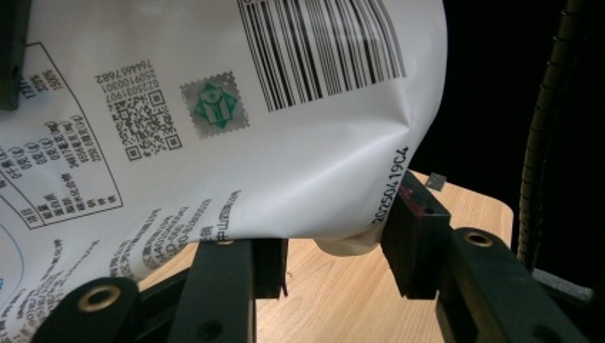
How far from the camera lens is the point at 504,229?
333 mm

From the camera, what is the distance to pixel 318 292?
0.783ft

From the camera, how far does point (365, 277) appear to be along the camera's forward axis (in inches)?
10.06

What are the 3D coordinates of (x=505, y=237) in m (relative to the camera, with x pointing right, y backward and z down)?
(0.211, -0.320, 0.069)

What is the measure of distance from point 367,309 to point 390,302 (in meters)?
0.020

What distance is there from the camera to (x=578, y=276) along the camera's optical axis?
1.013 metres

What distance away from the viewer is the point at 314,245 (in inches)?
11.17

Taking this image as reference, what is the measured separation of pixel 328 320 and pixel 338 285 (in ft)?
0.111

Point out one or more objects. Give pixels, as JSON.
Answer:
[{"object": "white printed pouch", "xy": [234, 135]}]

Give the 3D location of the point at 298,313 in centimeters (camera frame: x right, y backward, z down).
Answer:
(-0.3, -22.0, 10.1)

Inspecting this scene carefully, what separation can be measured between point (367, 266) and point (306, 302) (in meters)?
0.067

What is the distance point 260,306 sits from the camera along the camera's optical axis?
222 millimetres

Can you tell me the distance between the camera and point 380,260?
0.275m

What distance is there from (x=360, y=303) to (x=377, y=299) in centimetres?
1.5

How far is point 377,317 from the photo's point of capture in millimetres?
223
